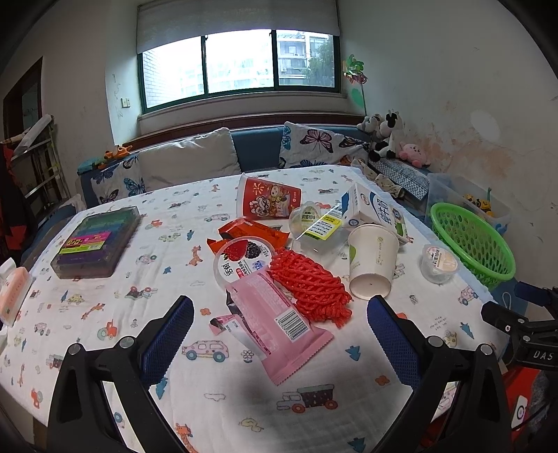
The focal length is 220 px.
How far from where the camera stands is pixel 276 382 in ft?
0.57

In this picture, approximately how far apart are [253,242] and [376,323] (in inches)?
9.03

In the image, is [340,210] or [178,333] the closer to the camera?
[178,333]

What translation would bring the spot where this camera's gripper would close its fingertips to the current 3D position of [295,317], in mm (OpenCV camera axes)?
(17, 46, 76)

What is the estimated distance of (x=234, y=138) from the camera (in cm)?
122.1

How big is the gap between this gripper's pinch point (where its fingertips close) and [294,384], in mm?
118

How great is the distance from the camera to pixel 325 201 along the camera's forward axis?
476 mm

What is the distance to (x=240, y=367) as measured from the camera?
0.19m

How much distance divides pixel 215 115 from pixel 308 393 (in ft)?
6.77

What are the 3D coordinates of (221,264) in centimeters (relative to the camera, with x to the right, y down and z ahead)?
(-7.7, 3.7, 28.5)

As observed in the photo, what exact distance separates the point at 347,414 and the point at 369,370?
0.175ft

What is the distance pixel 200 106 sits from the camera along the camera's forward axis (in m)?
1.61

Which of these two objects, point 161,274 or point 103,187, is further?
point 103,187

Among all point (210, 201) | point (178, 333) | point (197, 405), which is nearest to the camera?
point (178, 333)

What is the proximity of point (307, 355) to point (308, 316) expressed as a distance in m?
0.04

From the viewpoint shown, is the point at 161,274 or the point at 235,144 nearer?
the point at 161,274

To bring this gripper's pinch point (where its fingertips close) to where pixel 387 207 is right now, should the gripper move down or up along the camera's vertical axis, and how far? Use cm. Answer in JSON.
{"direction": "up", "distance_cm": 8.2}

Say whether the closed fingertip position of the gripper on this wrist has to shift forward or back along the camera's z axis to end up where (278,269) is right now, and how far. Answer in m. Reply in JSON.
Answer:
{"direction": "forward", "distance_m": 0.117}

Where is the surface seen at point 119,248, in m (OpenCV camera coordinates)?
(-0.324, 0.024, 0.352)

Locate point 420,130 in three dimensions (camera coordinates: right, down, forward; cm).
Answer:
(92.9, -70.4, 105.5)

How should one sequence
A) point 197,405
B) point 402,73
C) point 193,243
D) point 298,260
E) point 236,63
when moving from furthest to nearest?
point 236,63, point 402,73, point 193,243, point 298,260, point 197,405

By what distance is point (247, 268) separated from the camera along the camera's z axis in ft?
0.91

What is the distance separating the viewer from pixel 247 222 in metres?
0.37

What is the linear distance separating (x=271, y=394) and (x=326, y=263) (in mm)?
200

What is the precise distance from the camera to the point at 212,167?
1.15m

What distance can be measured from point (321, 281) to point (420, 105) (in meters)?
1.46

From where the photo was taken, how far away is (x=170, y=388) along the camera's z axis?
163mm
